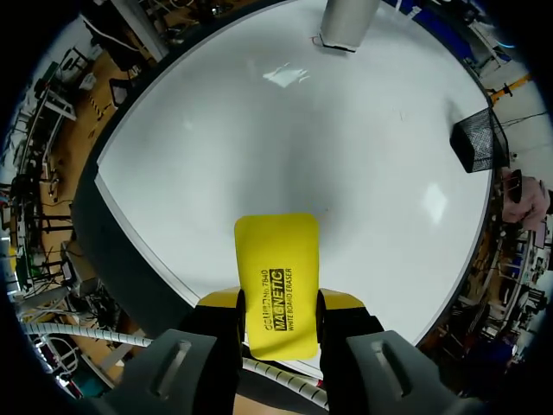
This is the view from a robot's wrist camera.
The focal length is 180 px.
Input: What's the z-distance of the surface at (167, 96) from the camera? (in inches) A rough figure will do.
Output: 7in
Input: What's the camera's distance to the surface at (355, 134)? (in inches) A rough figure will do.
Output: 7in
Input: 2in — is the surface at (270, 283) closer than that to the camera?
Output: no
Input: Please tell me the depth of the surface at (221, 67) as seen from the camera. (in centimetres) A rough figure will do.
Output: 18cm
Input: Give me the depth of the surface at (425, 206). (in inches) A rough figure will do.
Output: 7in
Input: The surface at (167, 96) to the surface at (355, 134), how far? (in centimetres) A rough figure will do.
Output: 25cm
